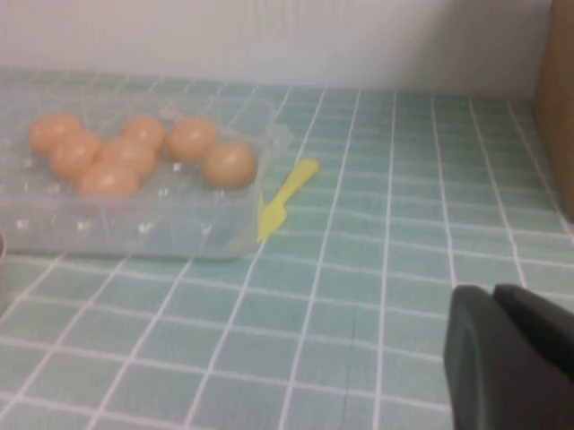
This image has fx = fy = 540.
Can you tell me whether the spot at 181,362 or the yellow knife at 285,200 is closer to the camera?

the spot at 181,362

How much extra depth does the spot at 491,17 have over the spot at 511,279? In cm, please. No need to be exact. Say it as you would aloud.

twenty-eight centimetres

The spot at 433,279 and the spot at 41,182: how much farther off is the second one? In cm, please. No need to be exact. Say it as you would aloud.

eleven centimetres

